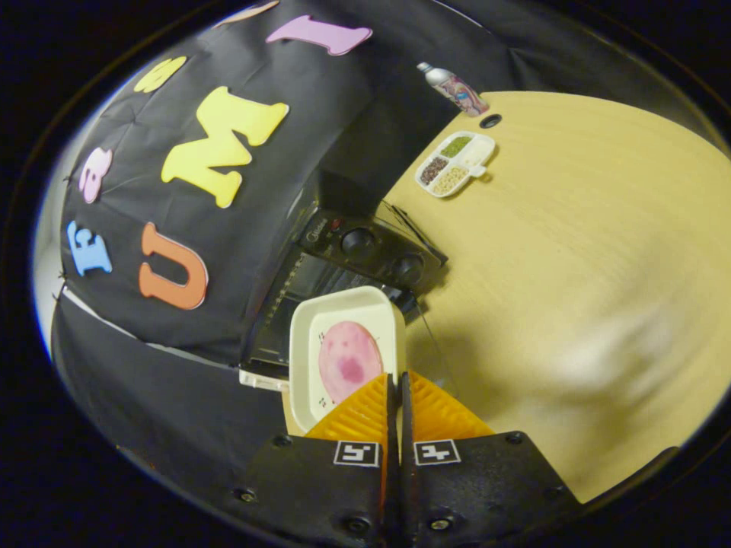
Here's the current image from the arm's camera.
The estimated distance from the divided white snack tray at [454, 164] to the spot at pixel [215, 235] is 65.2 centimetres.
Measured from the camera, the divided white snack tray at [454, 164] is 36.4 centimetres away.
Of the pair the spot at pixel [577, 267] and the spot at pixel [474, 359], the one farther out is the spot at pixel [474, 359].
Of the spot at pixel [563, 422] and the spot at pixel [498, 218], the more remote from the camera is the spot at pixel [498, 218].
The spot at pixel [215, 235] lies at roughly 60.7 centimetres from the camera.
